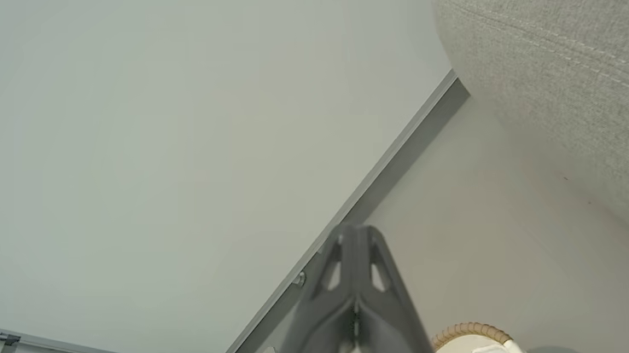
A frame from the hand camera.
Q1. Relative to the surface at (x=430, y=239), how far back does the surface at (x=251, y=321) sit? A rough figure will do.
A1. 0.23 m

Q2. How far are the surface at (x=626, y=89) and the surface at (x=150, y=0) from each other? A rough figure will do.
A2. 0.55 m

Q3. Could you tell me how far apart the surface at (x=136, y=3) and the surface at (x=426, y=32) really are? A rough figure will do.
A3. 0.41 m

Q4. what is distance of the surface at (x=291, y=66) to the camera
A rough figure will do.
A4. 0.64 m

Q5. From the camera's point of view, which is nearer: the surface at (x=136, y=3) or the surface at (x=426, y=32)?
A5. The surface at (x=136, y=3)

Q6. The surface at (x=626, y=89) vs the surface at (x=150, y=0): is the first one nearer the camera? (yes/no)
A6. Yes

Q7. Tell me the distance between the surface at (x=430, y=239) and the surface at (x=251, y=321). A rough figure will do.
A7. 0.45 m

